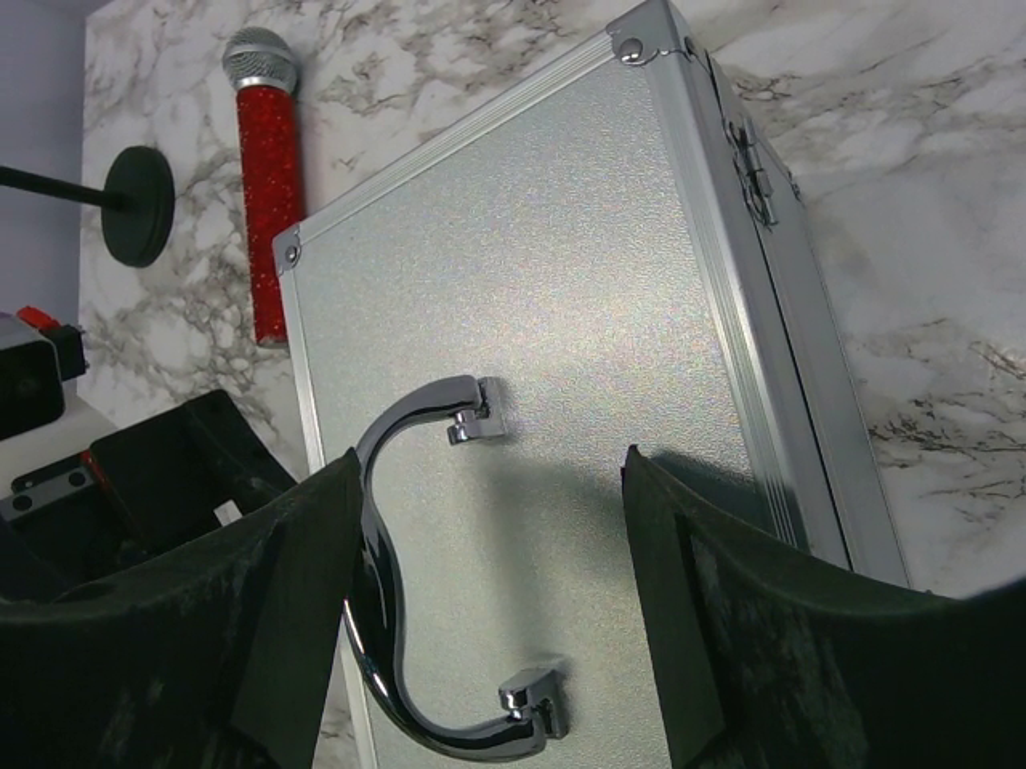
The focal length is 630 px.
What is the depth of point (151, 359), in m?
0.599
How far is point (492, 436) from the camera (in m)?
0.174
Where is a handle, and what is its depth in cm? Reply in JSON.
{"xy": [460, 399], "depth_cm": 17.0}
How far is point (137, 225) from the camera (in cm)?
58.4
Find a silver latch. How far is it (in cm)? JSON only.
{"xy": [743, 135], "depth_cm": 17.7}
